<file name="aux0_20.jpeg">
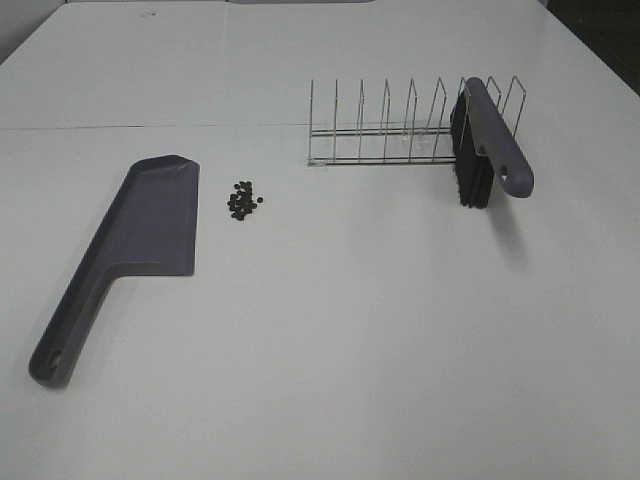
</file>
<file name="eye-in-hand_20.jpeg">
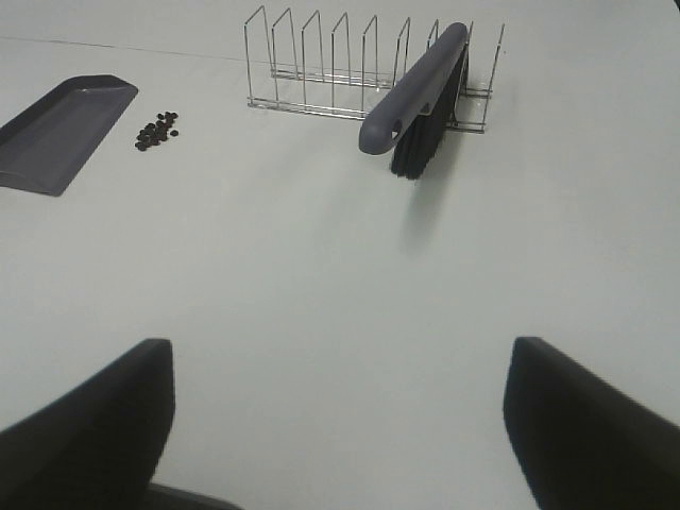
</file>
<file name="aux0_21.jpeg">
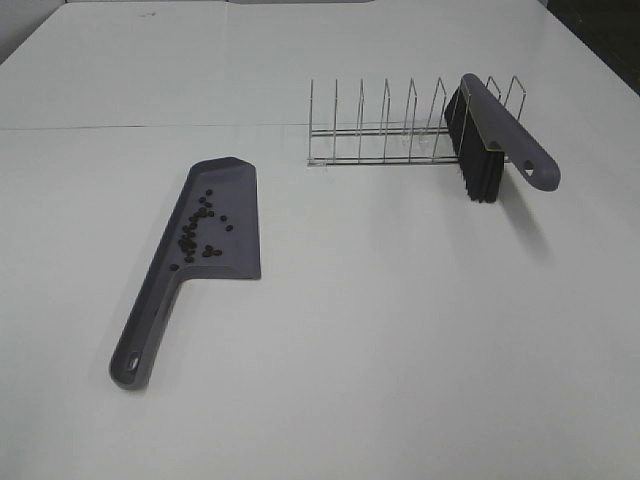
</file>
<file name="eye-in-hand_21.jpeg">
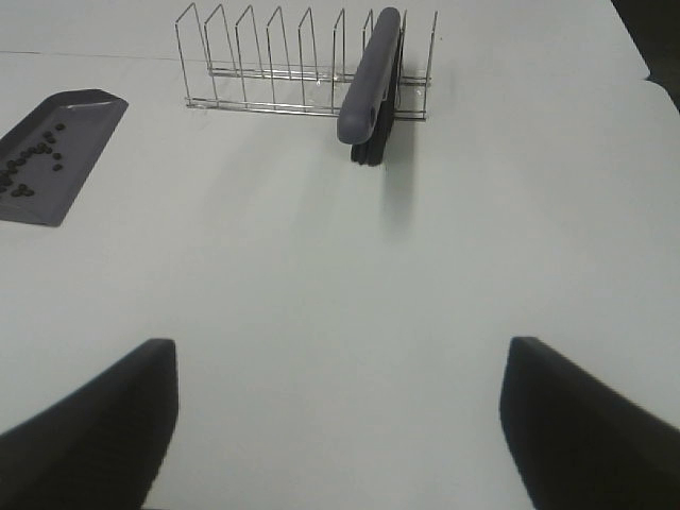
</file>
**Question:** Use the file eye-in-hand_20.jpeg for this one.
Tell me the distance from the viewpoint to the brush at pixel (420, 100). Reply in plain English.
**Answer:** The camera is separated from the brush at pixel (420, 100) by 47.6 centimeters.

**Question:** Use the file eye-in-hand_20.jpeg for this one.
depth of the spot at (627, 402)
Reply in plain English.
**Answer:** The estimated depth of the spot at (627, 402) from the camera is 9.0 centimeters.

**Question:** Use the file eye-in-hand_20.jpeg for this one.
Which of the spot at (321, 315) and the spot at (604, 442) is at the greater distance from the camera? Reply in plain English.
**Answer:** Of the spot at (321, 315) and the spot at (604, 442), the one sitting further away is the spot at (321, 315).

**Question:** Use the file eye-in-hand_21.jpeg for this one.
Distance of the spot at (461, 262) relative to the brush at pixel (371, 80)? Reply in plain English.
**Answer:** The 3D distance between the brush at pixel (371, 80) and the spot at (461, 262) comes to 18.4 centimeters.

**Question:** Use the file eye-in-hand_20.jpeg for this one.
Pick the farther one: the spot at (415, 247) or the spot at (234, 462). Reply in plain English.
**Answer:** Of the spot at (415, 247) and the spot at (234, 462), the camera is farther from the spot at (415, 247).

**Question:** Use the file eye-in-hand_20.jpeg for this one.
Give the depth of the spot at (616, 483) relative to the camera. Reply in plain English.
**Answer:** Along the camera's viewing axis, the spot at (616, 483) is 8.0 centimeters out.

